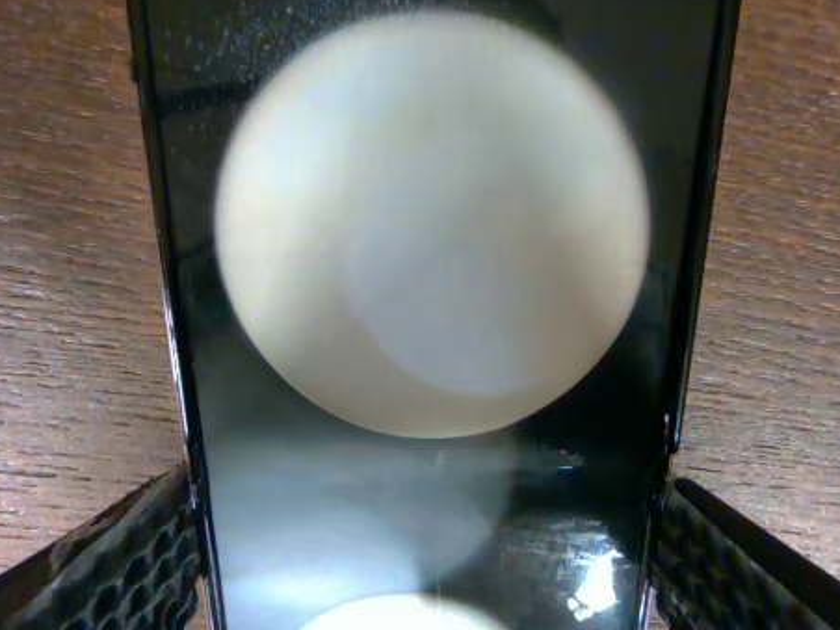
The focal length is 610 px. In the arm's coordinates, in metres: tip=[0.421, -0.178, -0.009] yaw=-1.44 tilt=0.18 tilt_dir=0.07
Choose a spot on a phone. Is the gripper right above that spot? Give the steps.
Phone: pixel (489, 525)
Going straight down, the gripper lands at: (433, 509)
Offset right in the image: about 0.008 m
Offset up in the image: about 0.002 m
Image right, in the arm's axes = (cos(yaw), sin(yaw)) = (cos(-1.44), sin(-1.44)) = (0.130, -0.991)
Image up, in the arm's axes = (-sin(yaw), cos(yaw)) = (0.991, 0.130)
Move = offset right * image right + offset up * image up = 0.008 * (0.130, -0.991) + 0.002 * (0.991, 0.130) = (0.003, -0.008) m
Target = tip + move = (0.421, -0.178) + (0.003, -0.008) = (0.424, -0.186) m
Length of the move = sqrt(0.003^2 + (-0.008)^2) = 0.009 m
Lined up (within 0.02 m)? 0.009 < 0.02, so yes
